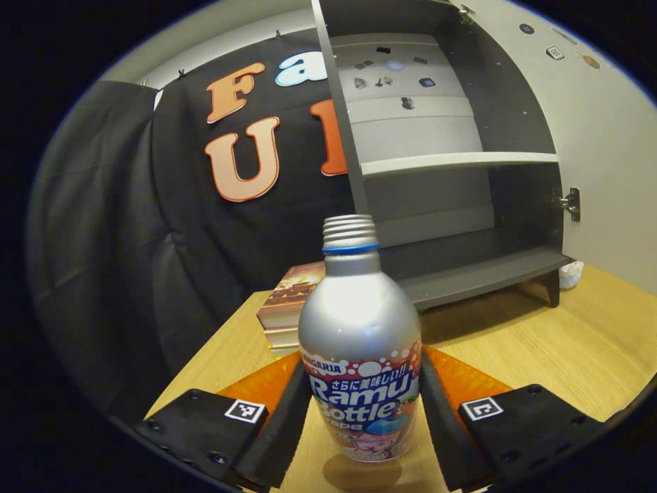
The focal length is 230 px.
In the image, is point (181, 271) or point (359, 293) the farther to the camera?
point (181, 271)

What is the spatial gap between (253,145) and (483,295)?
89.2cm

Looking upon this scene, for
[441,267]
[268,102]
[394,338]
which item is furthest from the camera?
[268,102]

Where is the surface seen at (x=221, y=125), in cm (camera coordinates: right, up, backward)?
(-45.0, 53.9, -72.2)

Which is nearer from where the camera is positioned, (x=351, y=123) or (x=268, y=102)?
(x=351, y=123)

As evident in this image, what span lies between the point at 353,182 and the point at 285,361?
217 mm

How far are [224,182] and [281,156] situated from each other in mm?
246

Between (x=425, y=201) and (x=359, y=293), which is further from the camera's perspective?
(x=425, y=201)

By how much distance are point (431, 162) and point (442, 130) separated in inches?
14.12

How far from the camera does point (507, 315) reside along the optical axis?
325mm

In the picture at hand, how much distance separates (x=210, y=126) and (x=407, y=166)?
889mm

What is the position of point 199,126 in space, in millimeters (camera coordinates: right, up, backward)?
(-573, 566, -726)

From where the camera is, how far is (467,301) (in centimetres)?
41.8

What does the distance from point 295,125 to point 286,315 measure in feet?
2.274

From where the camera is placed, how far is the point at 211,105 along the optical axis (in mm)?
701

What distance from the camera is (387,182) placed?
490 mm

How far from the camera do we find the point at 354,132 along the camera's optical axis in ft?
1.639

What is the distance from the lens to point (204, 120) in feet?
2.360

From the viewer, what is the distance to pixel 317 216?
763mm

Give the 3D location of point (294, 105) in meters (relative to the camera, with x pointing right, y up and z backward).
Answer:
(-0.148, 0.584, -0.681)

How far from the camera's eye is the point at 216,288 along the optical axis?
87.6cm

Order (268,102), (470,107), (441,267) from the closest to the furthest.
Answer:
(441,267)
(470,107)
(268,102)

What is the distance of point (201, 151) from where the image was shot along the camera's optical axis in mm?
752
